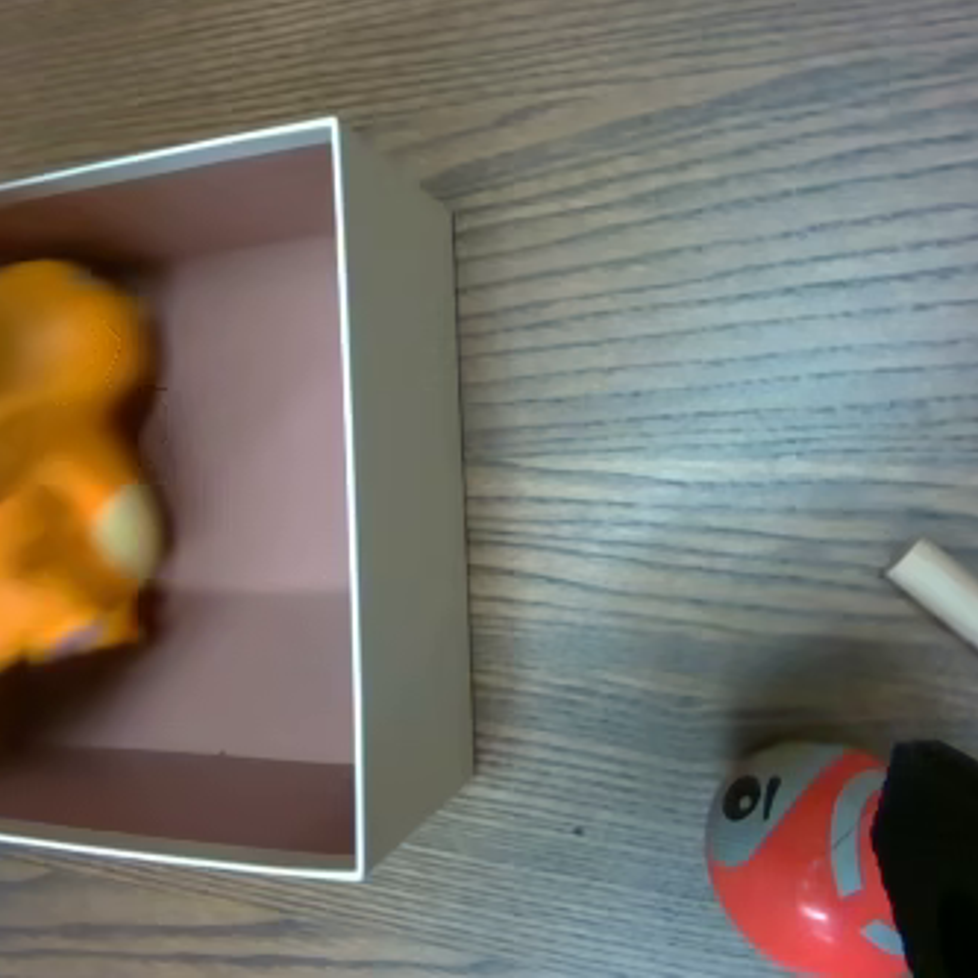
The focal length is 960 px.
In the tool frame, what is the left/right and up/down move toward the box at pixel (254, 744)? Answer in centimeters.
5.8 cm left, then 16.9 cm down.

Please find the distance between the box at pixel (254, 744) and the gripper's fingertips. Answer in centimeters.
26.4 cm.

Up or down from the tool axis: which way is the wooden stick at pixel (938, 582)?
Down.

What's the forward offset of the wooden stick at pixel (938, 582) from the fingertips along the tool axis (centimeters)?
14.5 cm.

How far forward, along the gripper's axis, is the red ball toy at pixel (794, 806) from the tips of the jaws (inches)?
4.1 in.

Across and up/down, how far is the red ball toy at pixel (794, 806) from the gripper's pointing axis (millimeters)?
93 mm right, then 105 mm down.

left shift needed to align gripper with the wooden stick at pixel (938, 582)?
No.

